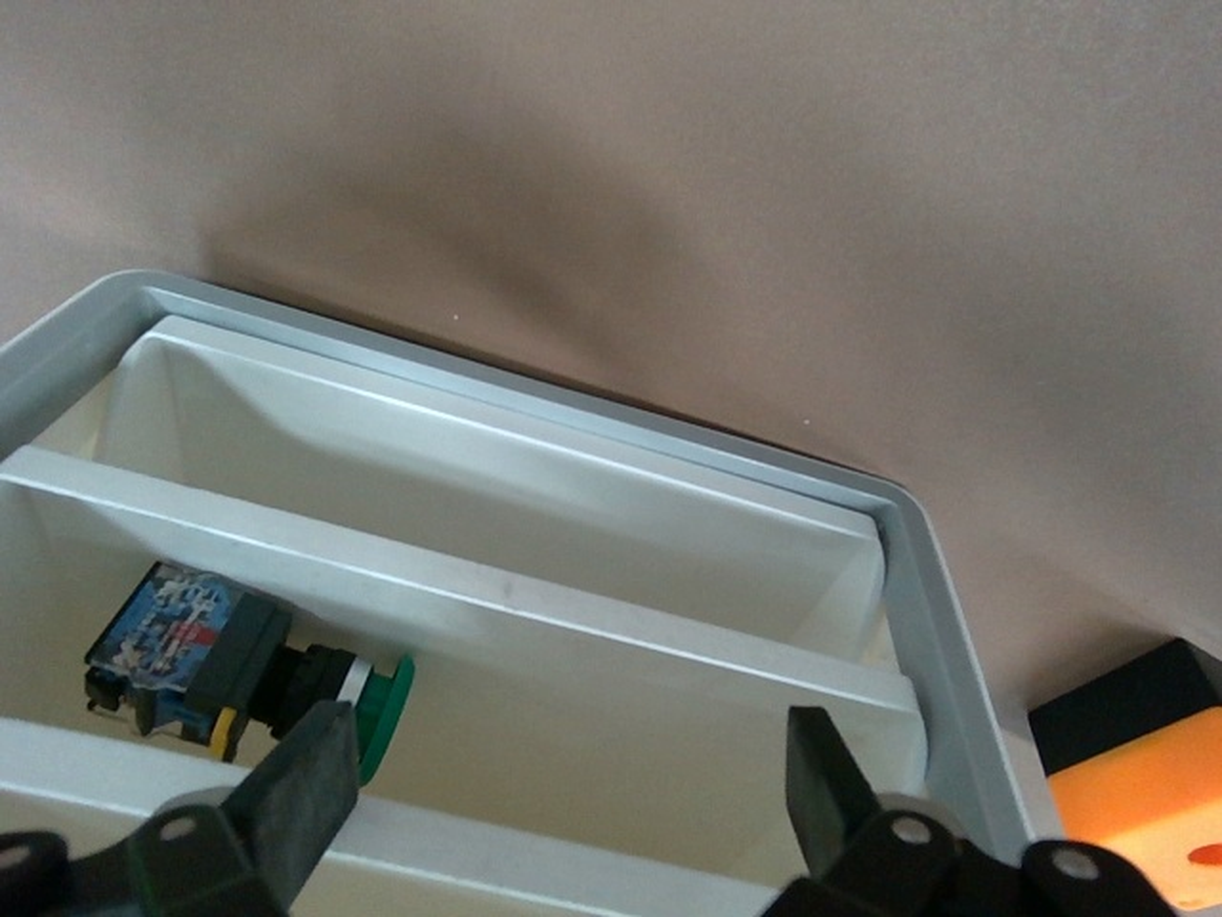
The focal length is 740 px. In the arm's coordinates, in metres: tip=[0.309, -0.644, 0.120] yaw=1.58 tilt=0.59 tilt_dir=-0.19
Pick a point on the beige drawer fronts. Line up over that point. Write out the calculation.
Beige drawer fronts: at (514, 583)
Going straight down, the gripper lands at: (570, 746)
Error right in the image ≈ -0.022 m
Error up in the image ≈ 0.005 m
Image right, in the arm's axes = (cos(yaw), sin(yaw)) = (cos(1.58), sin(1.58)) = (-0.009, 1.000)
Image up, in the arm's axes = (-sin(yaw), cos(yaw)) = (-1.000, -0.009)
Move = error right × image right + error up × image up = -0.022 × (-0.009, 1.000) + 0.005 × (-1.000, -0.009) = (-0.005, -0.022) m
Target = tip + move = (0.309, -0.644) + (-0.005, -0.022) = (0.304, -0.666) m
Distance to move = √((-0.005)² + (-0.022)²) = 0.023 m
Lined up before the move (within 0.02 m)? 0.023 ≥ 0.02, so no
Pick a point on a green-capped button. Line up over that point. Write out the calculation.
Green-capped button: at (249, 667)
Going straight down, the gripper lands at: (570, 746)
Error right in the image ≈ -0.090 m
Error up in the image ≈ -0.009 m, ignoring height (the point only appears above the landing spot because of the viewpoint)
Image right, in the arm's axes = (cos(yaw), sin(yaw)) = (cos(1.58), sin(1.58)) = (-0.009, 1.000)
Image up, in the arm's axes = (-sin(yaw), cos(yaw)) = (-1.000, -0.009)
Move = error right × image right + error up × image up = -0.090 × (-0.009, 1.000) + (-0.009) × (-1.000, -0.009) = (0.010, -0.090) m
Target = tip + move = (0.309, -0.644) + (0.010, -0.090) = (0.319, -0.734) m
Distance to move = √(0.010² + (-0.090)²) = 0.091 m
Lined up before the move (within 0.02 m)? 0.091 ≥ 0.02, so no
